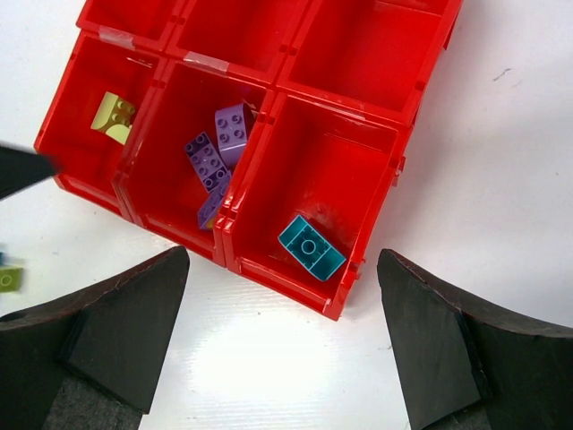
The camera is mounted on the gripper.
The z-distance from the camera to the red tray at x=333, y=73 is 372 millimetres.
For the fingers to line up with the small teal brick at x=319, y=257, the hand should shift 29 millimetres to the right.
Measured against the claw, the red tray at x=333, y=73 lies right.
In the pointing direction, the distance still to close between the jaws and the small teal brick at x=319, y=257 is 98 millimetres.
The arm's lateral step to align the jaws with the purple lego at x=206, y=160 is 91 millimetres to the left.
